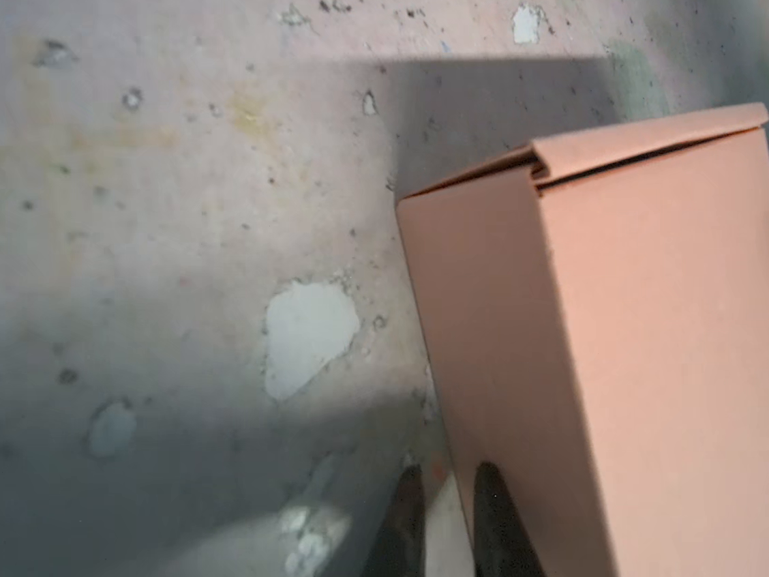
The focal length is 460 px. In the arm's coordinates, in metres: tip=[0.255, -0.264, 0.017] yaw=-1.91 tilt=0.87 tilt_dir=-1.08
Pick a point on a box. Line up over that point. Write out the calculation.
Box: at (692, 372)
Where the gripper would land: (417, 475)
Offset right in the image ≈ 0.037 m
Offset up in the image ≈ 0.021 m
Image right, in the arm's axes = (cos(yaw), sin(yaw)) = (cos(-1.91), sin(-1.91)) = (-0.333, -0.943)
Image up, in the arm's axes = (-sin(yaw), cos(yaw)) = (0.943, -0.333)
Move = offset right × image right + offset up × image up = 0.037 × (-0.333, -0.943) + 0.021 × (0.943, -0.333) = (0.007, -0.042) m
Target = tip + move = (0.255, -0.264) + (0.007, -0.042) = (0.262, -0.306) m
Length of the move = √(0.007² + (-0.042)²) = 0.043 m
Lined up already (within 0.02 m)? 0.043 ≥ 0.02, so no
